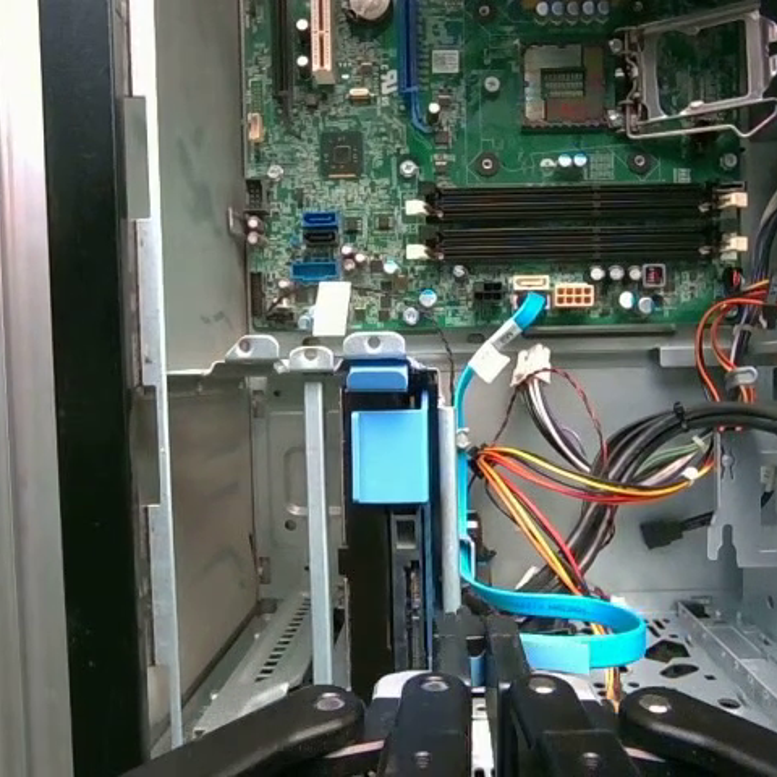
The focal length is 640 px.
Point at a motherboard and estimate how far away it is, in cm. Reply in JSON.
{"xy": [449, 162], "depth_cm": 31.3}
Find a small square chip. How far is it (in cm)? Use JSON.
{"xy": [340, 146], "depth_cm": 31.2}
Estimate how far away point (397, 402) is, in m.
0.181
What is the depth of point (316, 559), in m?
0.184
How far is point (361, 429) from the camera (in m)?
0.179
